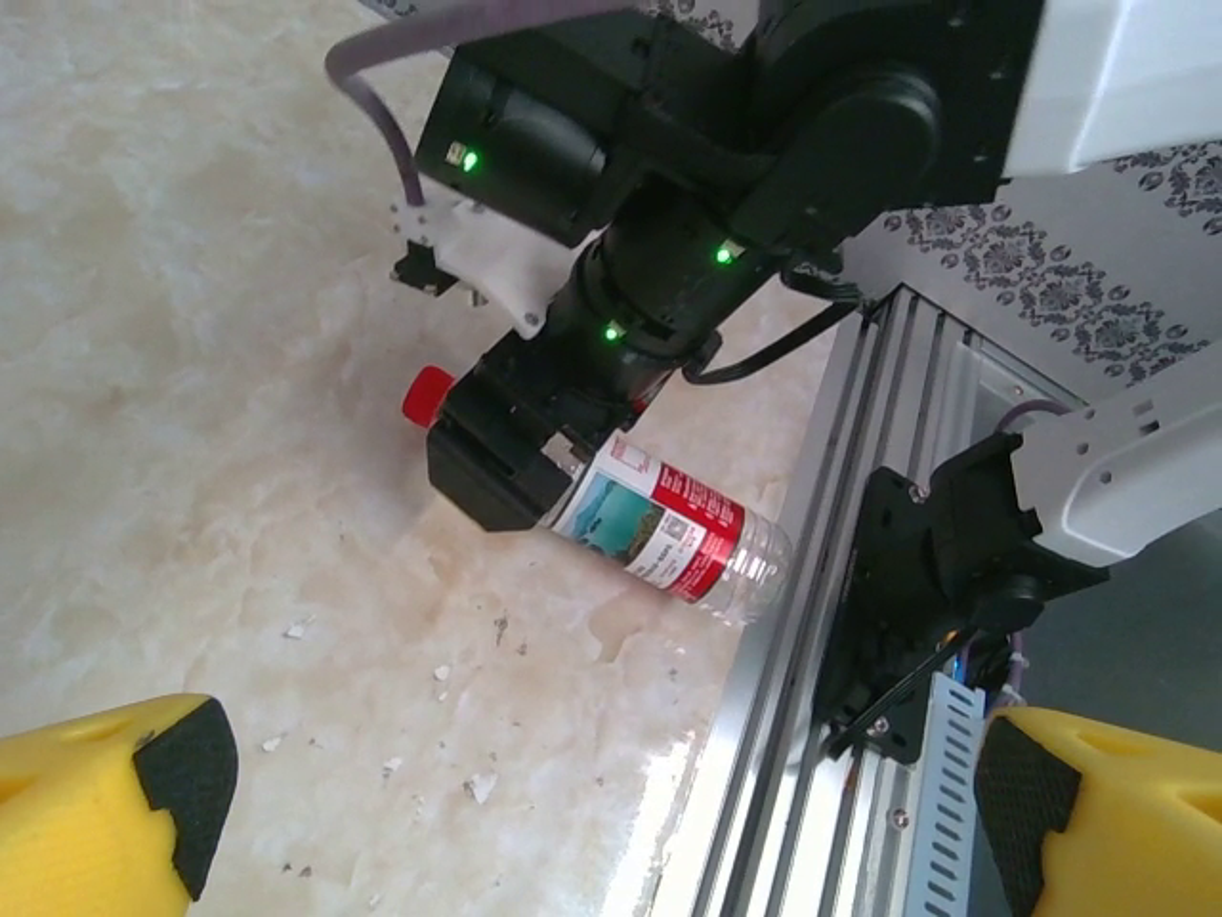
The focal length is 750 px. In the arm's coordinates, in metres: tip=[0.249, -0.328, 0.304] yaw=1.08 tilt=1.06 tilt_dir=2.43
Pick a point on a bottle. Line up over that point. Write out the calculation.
Bottle: pixel (642, 514)
Going straight down, the gripper lands at: (359, 872)
Error right in the picture ≈ 0.108 m
Error up in the picture ≈ 0.163 m
Picture right, in the arm's axes = (cos(yaw), sin(yaw)) = (cos(1.08), sin(1.08)) = (0.471, 0.882)
Picture up, in the arm's axes = (-sin(yaw), cos(yaw)) = (-0.882, 0.471)
Move = error right · picture right + error up · picture up = 0.108 · (0.471, 0.882) + 0.163 · (-0.882, 0.471) = (-0.093, 0.172) m
New position = tip + move = (0.249, -0.328) + (-0.093, 0.172) = (0.156, -0.156) m
Length of the move = √((-0.093)² + 0.172²) = 0.196 m
Lined up before the move (within 0.02 m)? 0.196 ≥ 0.02, so no
